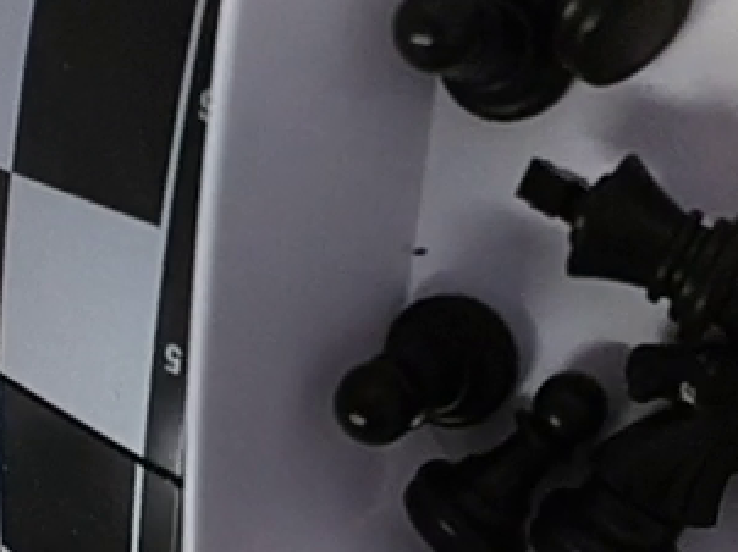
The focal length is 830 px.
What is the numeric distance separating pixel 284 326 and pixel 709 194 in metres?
0.045

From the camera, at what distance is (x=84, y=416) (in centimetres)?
11.4

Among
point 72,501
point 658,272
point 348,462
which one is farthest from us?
point 72,501

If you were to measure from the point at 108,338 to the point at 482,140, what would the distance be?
2.20 inches

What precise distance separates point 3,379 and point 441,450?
7.1 centimetres

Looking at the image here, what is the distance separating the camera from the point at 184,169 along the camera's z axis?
9.8 centimetres

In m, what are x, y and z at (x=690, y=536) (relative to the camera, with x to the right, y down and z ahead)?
(0.036, 0.029, 0.085)

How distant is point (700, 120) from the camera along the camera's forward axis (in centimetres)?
7.9

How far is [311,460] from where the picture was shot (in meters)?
0.089

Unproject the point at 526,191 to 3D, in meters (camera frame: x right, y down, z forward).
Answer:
(0.016, -0.009, 0.084)

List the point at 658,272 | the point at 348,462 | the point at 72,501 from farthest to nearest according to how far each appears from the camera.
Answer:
the point at 72,501
the point at 348,462
the point at 658,272

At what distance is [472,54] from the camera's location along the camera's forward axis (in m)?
0.078

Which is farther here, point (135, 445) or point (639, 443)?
point (135, 445)

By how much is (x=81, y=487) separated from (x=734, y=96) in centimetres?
10.2

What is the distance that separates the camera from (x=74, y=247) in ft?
0.360

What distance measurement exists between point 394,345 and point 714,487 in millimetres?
38

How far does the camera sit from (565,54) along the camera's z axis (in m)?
0.077

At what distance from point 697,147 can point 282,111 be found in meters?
0.041

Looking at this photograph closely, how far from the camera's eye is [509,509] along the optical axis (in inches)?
3.51

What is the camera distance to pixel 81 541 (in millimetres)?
119

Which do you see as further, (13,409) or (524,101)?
(13,409)

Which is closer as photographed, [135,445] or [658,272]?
[658,272]

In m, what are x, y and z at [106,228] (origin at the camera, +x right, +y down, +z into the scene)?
(-0.035, -0.006, 0.106)
